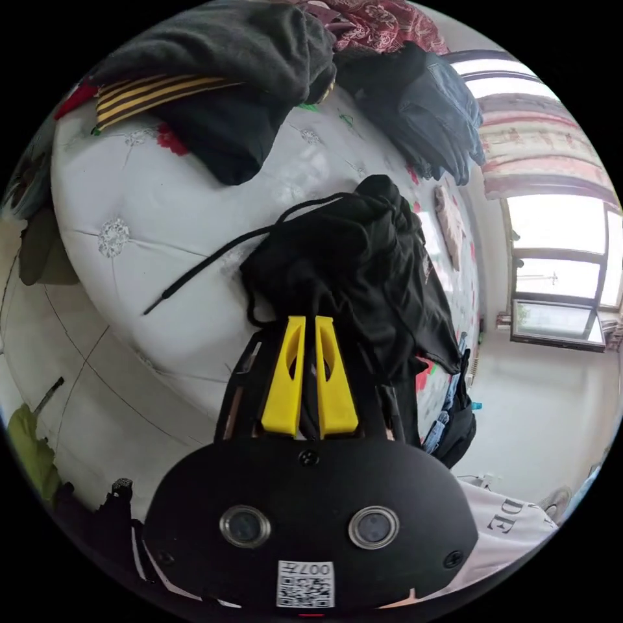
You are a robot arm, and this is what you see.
Q: Compare the depth of point (276, 171) and point (169, 366); which is closer to the camera?
A) point (276, 171) B) point (169, 366)
A: B
Q: Tell me the distance from the camera to point (193, 339).
A) 0.07 m B) 0.15 m
A: B
Q: Do you think point (185, 204) or point (371, 217) is closer to the camera?
A) point (185, 204) B) point (371, 217)
A: A
